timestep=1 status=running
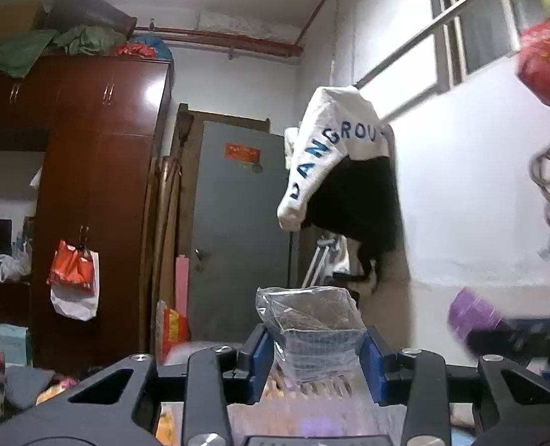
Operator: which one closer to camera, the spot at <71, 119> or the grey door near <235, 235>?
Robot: The spot at <71, 119>.
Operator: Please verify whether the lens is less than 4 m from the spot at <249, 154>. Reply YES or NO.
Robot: YES.
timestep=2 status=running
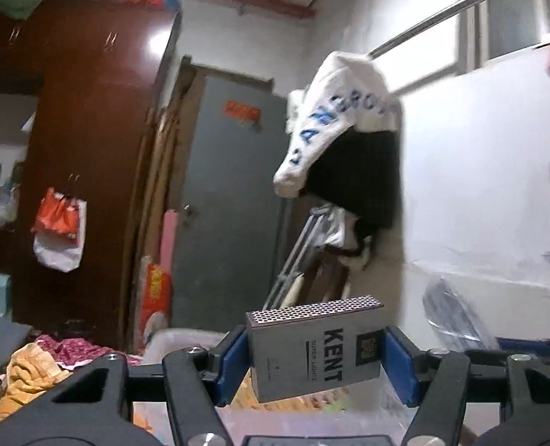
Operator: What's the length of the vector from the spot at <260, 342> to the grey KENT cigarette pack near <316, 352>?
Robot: 0.02 m.
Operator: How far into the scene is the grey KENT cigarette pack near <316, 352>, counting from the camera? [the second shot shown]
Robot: 0.13 m.
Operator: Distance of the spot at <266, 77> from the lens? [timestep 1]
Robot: 3.12 m.
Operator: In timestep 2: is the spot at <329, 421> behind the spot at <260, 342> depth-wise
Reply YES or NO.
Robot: YES.
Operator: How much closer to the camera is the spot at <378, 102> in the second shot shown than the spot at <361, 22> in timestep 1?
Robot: 0.51 m.
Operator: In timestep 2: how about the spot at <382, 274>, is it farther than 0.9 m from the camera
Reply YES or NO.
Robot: YES.
